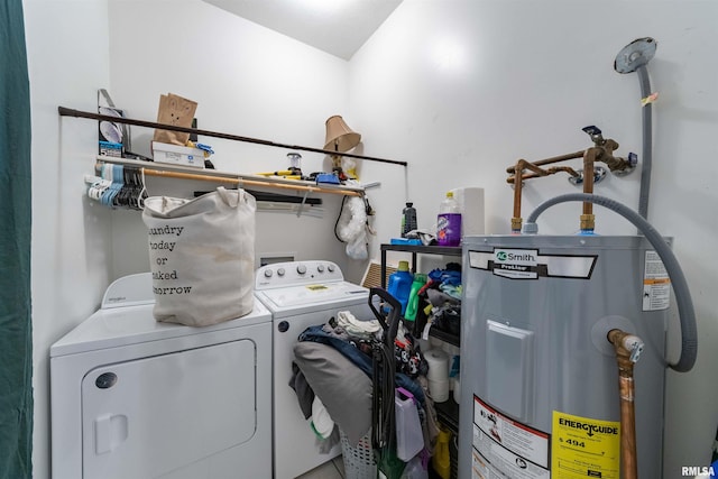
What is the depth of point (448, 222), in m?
1.172
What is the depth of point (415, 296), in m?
1.245
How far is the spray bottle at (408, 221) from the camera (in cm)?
157.6
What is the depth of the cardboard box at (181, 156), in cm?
159.7
